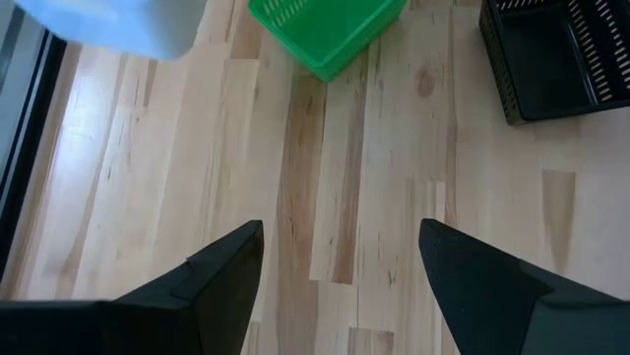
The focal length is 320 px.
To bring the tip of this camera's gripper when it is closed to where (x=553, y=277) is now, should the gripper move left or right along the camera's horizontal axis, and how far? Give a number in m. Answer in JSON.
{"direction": "right", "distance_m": 0.040}

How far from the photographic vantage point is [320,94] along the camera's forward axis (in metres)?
0.369

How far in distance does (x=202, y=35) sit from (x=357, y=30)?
210 millimetres

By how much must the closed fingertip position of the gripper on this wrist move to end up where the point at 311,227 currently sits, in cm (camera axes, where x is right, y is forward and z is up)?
(-1.6, 23.0, -3.1)

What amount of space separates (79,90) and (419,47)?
0.434 metres

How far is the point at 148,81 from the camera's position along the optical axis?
40.2cm

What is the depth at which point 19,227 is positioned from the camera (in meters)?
0.384

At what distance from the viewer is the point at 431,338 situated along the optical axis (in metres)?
0.303

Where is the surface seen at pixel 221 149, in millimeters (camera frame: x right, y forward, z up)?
(-111, 371, 36)

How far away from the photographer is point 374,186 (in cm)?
34.0

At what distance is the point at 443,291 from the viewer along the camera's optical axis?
9.2 cm

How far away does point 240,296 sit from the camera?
81 millimetres

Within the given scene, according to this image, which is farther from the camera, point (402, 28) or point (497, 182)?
point (402, 28)

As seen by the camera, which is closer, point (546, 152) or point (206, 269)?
point (206, 269)

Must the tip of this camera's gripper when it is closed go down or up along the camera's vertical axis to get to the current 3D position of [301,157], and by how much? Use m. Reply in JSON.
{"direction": "up", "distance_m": 0.045}

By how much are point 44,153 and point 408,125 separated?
1.475ft

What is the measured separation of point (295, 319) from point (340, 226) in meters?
0.104

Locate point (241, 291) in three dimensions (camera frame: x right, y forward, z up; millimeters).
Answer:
(-20, 82, -29)

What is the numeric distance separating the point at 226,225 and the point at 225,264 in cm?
29.2

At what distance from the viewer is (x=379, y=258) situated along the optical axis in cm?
32.4

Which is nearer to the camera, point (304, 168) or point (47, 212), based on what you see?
point (304, 168)

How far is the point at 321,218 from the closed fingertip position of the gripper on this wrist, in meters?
0.232

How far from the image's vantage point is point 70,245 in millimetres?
371

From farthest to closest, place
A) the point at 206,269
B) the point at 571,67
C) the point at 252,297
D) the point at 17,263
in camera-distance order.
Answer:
the point at 17,263 → the point at 571,67 → the point at 252,297 → the point at 206,269

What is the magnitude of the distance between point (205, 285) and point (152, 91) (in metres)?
0.407

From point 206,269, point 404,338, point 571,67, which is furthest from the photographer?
point 571,67

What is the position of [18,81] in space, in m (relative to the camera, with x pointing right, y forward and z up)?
(-0.391, 0.413, 0.129)
